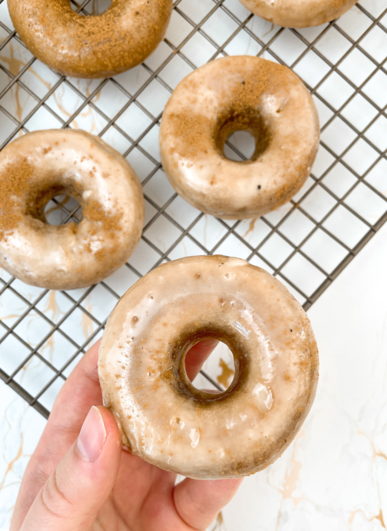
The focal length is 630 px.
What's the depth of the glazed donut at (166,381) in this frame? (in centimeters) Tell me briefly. 22 centimeters or so.
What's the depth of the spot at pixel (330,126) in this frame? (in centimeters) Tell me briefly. 31 centimeters or so.
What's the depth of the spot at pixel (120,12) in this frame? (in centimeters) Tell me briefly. 29 centimeters or so.
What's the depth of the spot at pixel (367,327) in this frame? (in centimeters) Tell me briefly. 31 centimeters or so.
